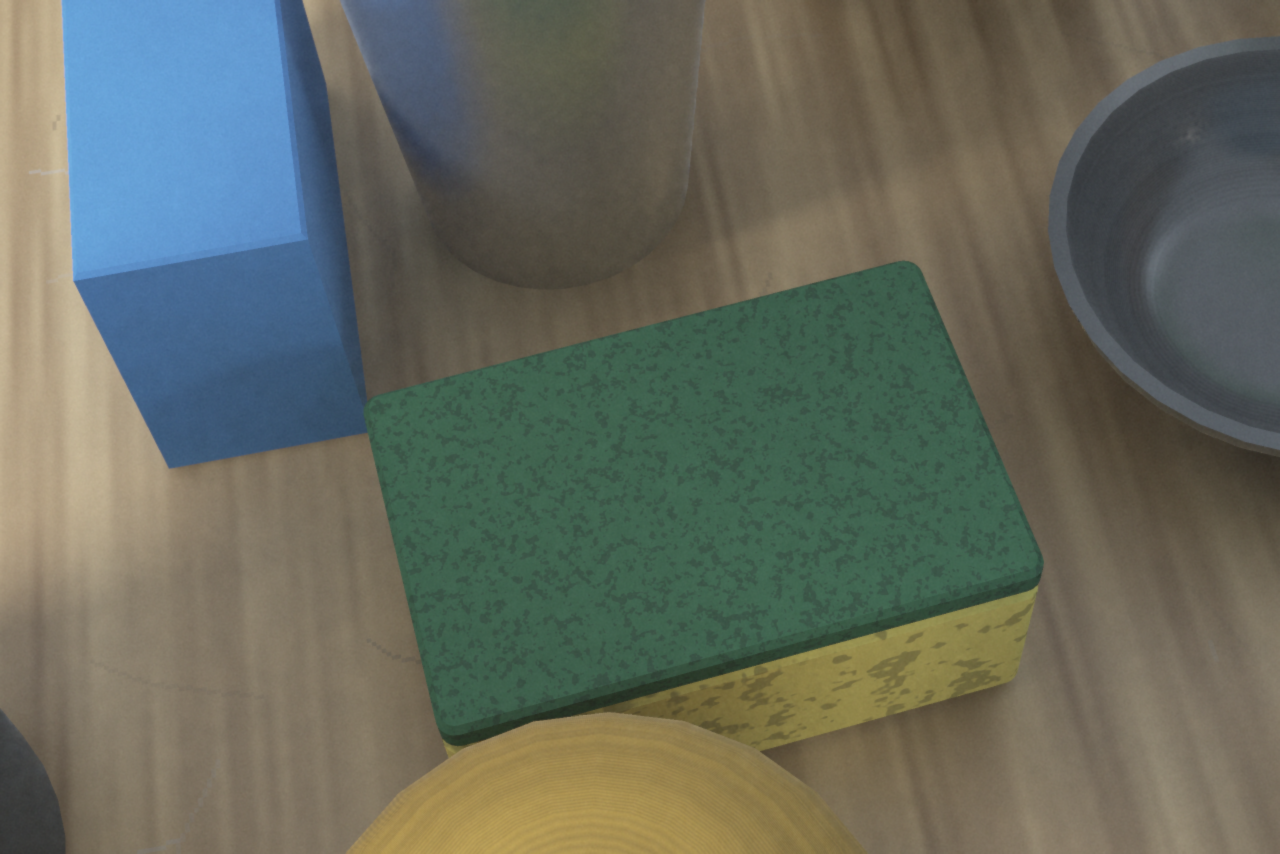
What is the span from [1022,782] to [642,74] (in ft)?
0.415

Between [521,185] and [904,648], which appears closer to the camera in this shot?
[904,648]

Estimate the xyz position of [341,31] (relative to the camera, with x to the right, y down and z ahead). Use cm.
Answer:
(-6.0, -7.9, 40.7)

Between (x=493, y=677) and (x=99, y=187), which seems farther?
(x=99, y=187)

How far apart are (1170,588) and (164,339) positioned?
16.8 cm

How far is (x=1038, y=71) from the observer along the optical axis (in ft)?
1.284

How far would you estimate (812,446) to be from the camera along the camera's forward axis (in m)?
0.305

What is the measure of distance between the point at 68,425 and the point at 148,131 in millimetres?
67

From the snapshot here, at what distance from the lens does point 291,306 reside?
0.322m

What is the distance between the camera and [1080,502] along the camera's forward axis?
0.343 metres

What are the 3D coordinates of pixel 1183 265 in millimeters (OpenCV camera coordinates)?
(96, -29, 362)

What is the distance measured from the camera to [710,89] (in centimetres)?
39.4

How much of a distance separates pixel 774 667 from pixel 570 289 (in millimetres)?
102

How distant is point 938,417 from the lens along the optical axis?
1.006 feet

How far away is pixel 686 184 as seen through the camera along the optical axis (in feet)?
1.234

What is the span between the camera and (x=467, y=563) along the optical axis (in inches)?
11.75

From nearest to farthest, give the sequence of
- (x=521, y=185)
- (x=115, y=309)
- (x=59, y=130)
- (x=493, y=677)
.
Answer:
(x=493, y=677) → (x=115, y=309) → (x=521, y=185) → (x=59, y=130)
